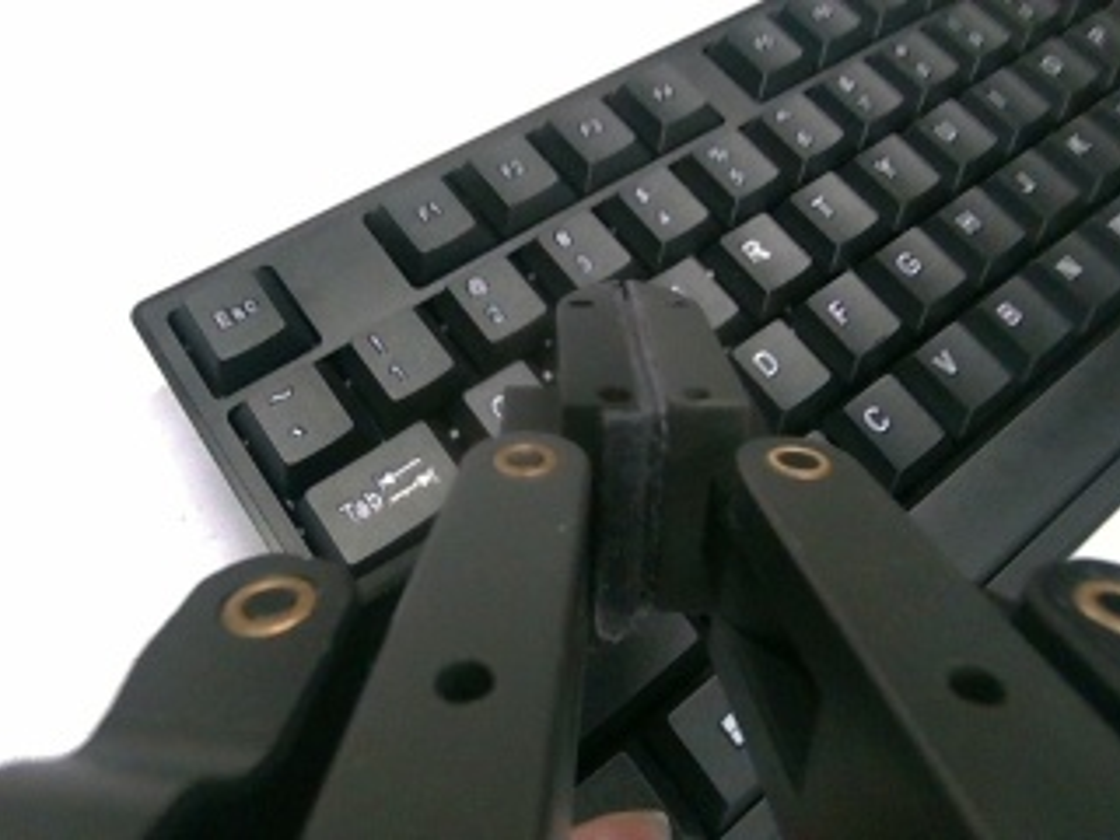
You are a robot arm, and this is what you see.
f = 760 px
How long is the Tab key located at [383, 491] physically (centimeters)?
around 2.3 cm

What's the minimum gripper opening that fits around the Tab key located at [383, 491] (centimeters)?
Something like 1.4 cm.

